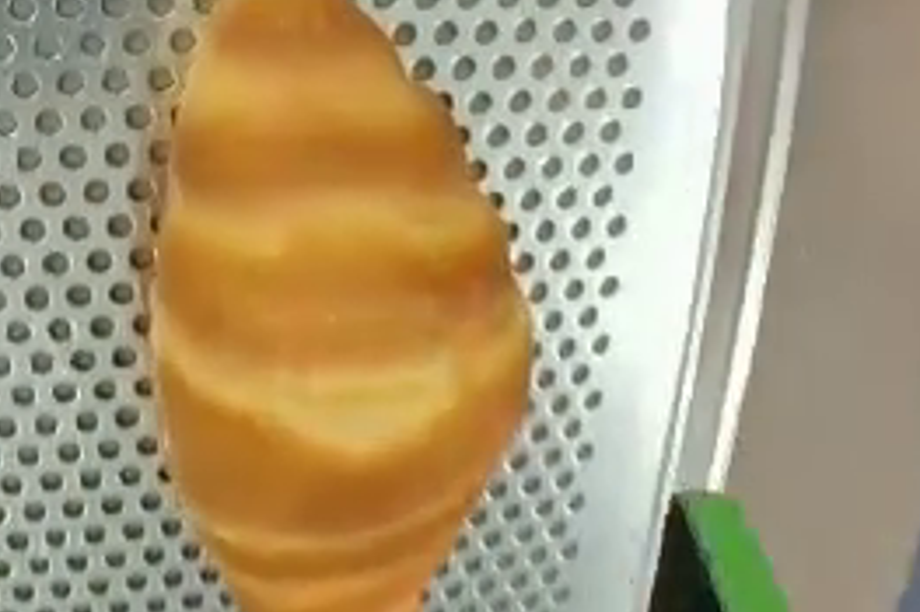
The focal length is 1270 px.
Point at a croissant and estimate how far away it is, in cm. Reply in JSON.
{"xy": [341, 319], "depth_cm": 19.6}
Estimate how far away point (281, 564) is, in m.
0.218
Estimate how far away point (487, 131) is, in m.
0.241
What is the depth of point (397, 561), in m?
0.221
